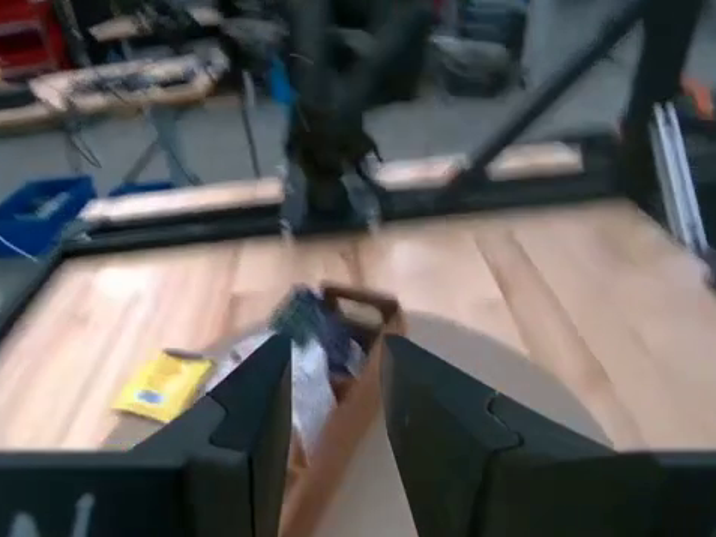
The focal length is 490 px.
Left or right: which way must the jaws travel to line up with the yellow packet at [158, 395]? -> left
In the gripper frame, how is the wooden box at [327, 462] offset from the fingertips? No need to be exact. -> 1 cm to the right, 15 cm down, 14 cm forward
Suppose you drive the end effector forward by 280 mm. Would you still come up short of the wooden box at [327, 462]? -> no
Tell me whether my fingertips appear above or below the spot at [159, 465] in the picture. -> above
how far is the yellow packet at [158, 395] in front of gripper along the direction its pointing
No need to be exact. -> 26 cm
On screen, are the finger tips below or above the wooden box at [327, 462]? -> above
